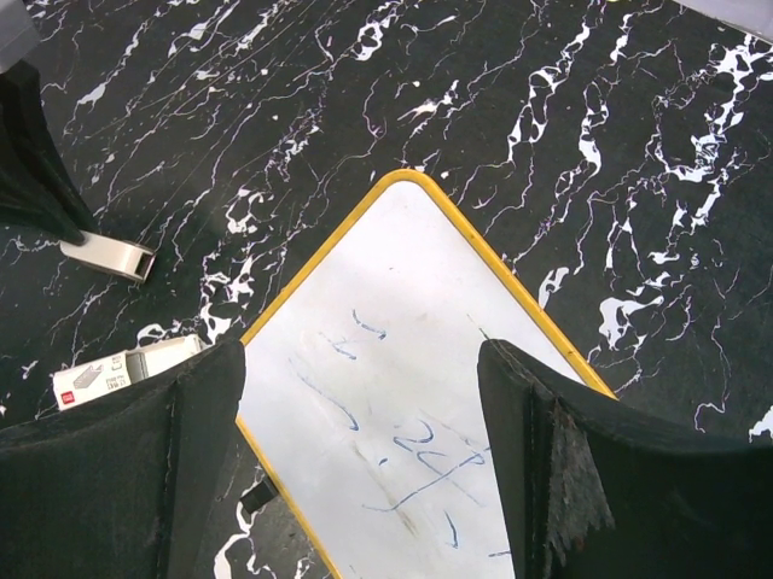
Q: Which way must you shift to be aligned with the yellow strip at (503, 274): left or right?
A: The yellow strip at (503, 274)? right.
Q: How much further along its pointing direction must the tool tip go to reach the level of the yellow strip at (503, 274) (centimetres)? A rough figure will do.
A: The yellow strip at (503, 274): 7 cm.
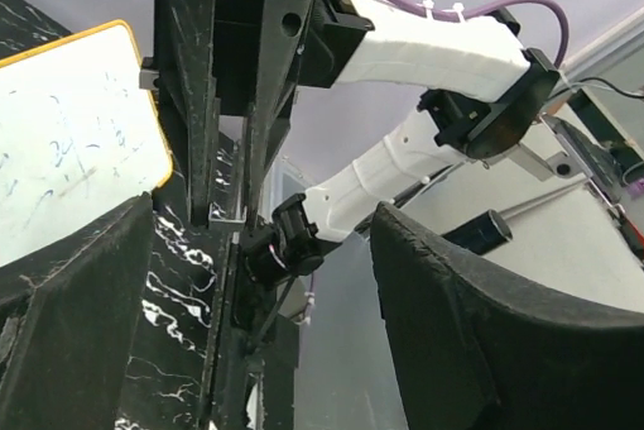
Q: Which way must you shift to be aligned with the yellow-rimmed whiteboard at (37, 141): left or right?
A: The yellow-rimmed whiteboard? left.
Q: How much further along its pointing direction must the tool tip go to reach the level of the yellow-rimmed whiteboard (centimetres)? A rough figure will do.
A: The yellow-rimmed whiteboard: 22 cm.
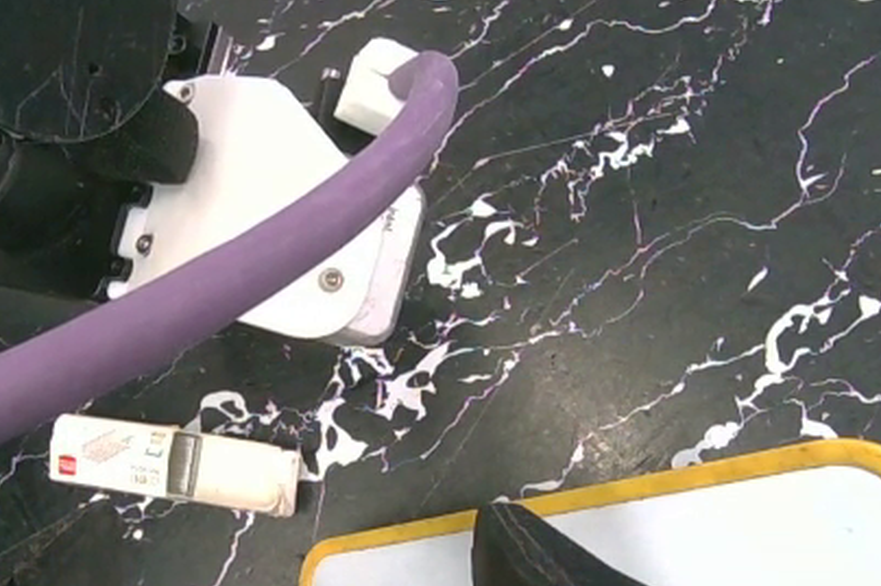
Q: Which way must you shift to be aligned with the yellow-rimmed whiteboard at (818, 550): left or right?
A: The yellow-rimmed whiteboard? right.
